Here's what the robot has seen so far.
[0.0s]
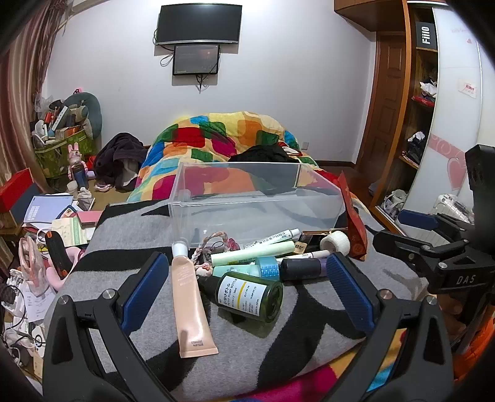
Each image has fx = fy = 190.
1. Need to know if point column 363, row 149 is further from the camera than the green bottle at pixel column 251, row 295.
Yes
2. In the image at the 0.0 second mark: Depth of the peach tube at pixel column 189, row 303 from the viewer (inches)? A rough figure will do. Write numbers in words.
Six inches
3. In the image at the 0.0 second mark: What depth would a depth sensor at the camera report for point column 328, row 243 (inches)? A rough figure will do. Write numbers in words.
Nine inches
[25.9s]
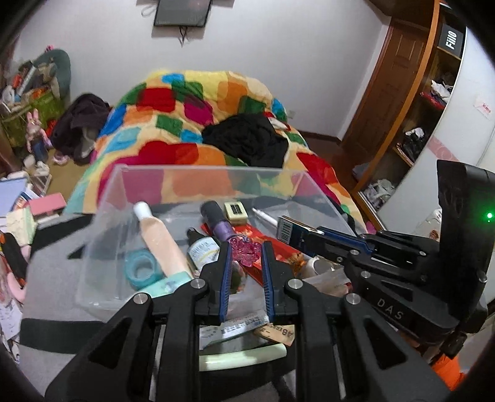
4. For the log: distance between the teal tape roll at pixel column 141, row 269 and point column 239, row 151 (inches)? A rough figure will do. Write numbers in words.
Nineteen inches
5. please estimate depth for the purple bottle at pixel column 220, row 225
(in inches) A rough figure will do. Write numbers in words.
Eight inches
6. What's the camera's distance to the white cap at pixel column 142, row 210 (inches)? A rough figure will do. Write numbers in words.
Eight inches
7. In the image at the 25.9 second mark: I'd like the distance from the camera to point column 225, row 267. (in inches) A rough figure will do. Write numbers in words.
Four inches
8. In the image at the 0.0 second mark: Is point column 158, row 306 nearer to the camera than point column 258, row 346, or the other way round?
Point column 258, row 346
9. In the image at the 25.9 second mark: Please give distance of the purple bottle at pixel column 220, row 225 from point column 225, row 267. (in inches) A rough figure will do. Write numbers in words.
Five inches
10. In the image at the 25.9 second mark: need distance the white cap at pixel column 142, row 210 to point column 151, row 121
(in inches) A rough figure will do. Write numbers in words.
Eighteen inches
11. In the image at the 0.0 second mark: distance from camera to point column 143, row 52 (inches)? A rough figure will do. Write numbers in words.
Forty-four inches
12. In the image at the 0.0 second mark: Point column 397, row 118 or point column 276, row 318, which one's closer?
Point column 276, row 318
